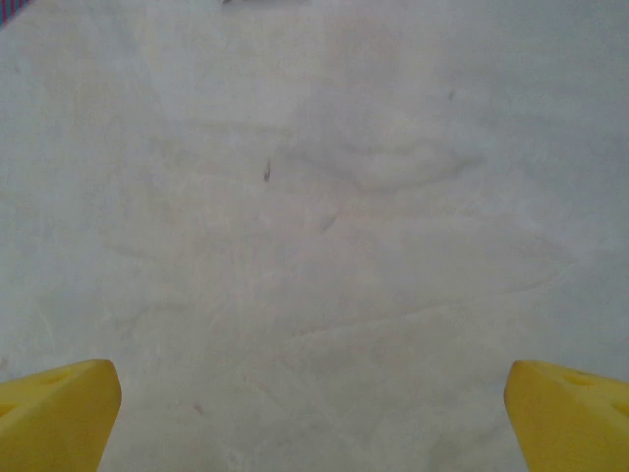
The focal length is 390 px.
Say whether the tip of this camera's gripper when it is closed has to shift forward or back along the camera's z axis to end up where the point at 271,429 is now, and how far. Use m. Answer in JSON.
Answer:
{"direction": "forward", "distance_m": 0.032}

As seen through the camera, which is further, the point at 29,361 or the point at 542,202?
the point at 542,202

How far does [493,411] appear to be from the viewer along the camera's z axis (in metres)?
0.126

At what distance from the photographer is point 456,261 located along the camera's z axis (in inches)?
6.21

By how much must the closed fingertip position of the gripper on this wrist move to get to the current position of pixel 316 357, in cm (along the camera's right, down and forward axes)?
(0.2, 0.8, 4.5)

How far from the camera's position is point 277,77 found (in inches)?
9.12

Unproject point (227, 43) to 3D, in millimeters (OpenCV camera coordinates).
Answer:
(-54, -129, 255)

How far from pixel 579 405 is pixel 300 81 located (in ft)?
0.685

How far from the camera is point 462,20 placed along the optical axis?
26.2cm

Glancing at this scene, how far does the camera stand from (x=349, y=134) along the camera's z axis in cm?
20.2

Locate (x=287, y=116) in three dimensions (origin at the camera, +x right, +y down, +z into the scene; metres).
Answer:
(-0.012, -0.066, 0.211)

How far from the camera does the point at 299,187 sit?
7.20 inches

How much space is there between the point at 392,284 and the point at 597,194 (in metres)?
0.108

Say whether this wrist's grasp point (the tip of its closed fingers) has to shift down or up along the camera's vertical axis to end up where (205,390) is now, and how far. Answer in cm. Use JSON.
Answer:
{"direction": "down", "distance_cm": 1.8}

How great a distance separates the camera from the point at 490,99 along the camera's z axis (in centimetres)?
21.3

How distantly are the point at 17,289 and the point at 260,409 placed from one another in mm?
114

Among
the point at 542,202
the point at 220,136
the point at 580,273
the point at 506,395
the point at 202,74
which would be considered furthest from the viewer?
the point at 202,74

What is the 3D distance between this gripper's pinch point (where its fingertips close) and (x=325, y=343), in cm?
4.8

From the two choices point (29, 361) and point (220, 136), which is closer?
point (29, 361)

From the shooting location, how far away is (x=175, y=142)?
20.3 cm

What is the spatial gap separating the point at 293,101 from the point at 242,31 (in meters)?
0.086

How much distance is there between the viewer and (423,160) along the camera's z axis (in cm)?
19.0

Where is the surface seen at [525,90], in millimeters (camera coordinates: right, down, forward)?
(123, -83, 217)

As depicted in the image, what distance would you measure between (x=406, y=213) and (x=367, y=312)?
0.051 metres

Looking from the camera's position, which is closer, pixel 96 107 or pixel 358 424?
pixel 358 424

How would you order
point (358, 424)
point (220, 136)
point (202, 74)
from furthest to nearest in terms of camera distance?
point (202, 74), point (220, 136), point (358, 424)

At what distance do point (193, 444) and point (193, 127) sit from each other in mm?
155
